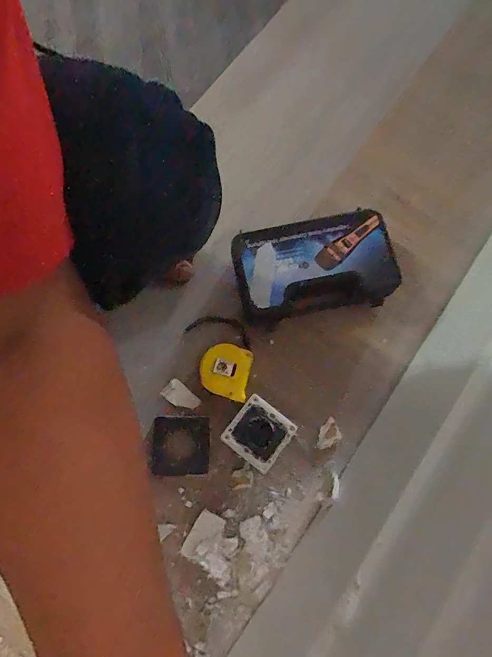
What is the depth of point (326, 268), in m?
0.528
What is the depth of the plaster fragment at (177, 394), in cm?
54.8
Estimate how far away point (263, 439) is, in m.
0.506
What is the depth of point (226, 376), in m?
0.520
